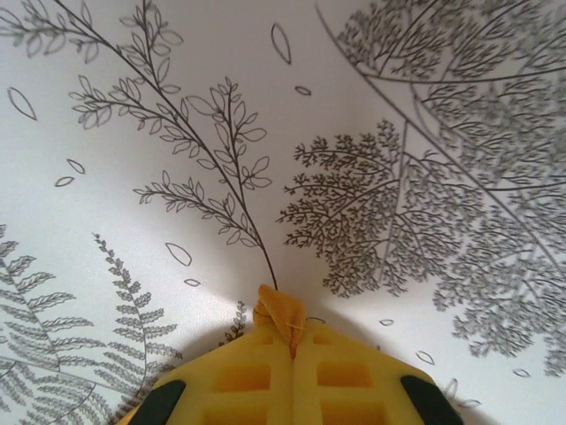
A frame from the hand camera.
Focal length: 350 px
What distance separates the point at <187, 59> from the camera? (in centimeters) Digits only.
7.9
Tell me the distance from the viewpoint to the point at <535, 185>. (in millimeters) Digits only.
90
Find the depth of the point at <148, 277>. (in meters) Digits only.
0.097
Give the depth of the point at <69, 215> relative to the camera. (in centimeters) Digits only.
9.0
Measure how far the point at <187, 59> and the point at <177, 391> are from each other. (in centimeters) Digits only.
7.0
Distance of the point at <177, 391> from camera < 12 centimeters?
yes
